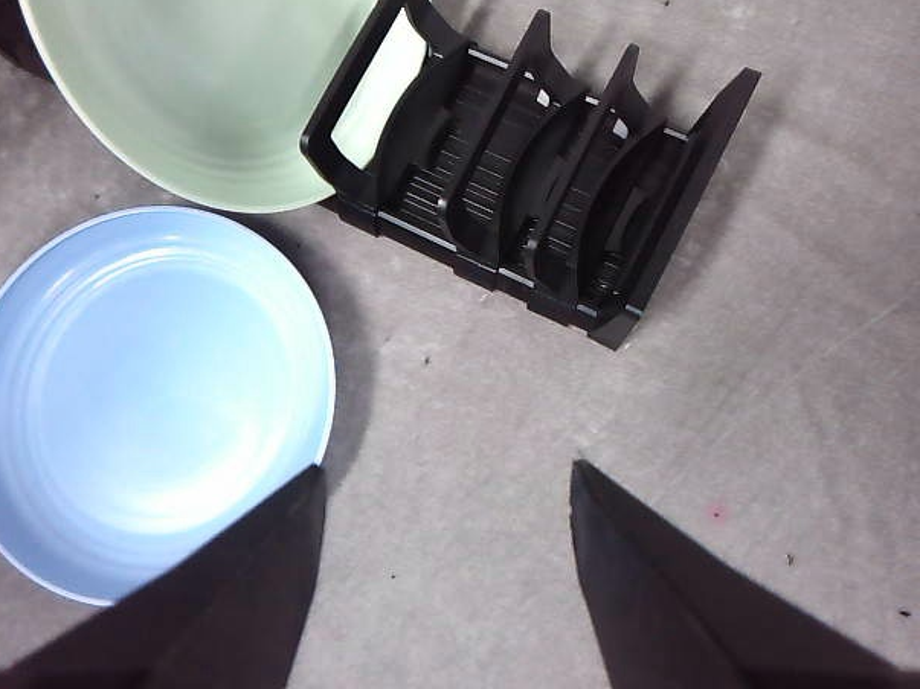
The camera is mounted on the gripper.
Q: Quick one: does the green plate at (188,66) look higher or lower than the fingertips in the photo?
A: higher
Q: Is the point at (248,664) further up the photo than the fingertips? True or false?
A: false
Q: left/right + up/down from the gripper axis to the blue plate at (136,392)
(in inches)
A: left: 6.4 in, down: 3.8 in
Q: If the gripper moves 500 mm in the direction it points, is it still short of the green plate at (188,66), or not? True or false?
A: false
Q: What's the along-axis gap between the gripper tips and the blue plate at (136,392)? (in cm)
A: 22.4 cm
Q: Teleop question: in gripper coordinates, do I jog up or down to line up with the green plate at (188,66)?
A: up
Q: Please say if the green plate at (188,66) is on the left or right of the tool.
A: left
